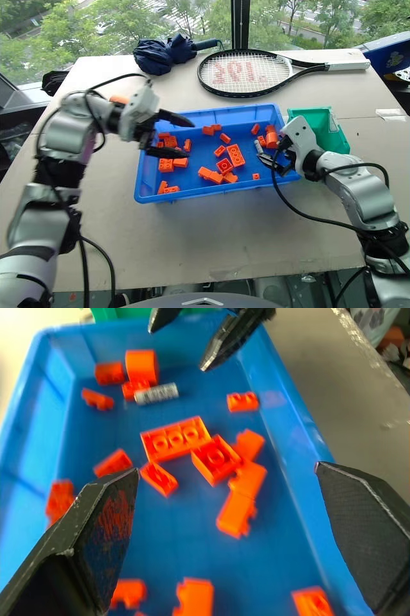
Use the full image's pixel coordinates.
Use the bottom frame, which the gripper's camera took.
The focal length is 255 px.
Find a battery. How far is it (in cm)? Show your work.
Position in the image: (156, 393)
Edge pixels: (134, 398), (177, 389)
Size in the image = sqrt((177 - 134)**2 + (398 - 389)**2) = 44 px
Real size ~ 4.6 cm
Distance from the camera = focal length * real size / size in the image = 255 * 4.6 / 44 = 26.7 cm
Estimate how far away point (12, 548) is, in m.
0.163
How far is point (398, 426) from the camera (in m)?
0.259
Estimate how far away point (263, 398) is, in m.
0.253
